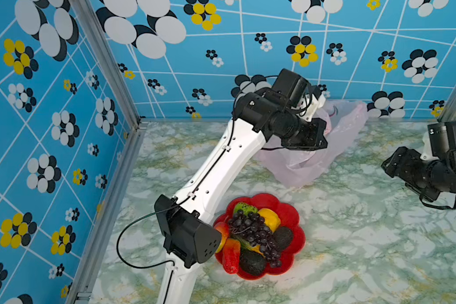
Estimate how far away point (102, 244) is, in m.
0.94
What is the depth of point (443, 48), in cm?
103.6
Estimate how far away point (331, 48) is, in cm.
104.8
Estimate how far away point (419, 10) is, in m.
0.94
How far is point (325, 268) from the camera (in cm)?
88.0
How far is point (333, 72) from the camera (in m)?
1.11
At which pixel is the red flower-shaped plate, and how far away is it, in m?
(287, 214), 0.933 m
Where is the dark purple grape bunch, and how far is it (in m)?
(250, 225), 0.848 m
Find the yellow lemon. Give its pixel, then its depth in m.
(271, 220), 0.898 m
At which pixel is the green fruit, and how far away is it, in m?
(246, 208), 0.915 m
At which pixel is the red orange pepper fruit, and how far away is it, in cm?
(231, 247), 84.2 cm
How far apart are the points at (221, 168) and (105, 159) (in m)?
0.76
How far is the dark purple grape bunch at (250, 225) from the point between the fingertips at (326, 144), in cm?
29.0
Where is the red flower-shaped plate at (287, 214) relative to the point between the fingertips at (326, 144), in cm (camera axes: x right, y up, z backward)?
-8.6, -19.7, -15.3
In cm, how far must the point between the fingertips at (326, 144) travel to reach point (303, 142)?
10.2
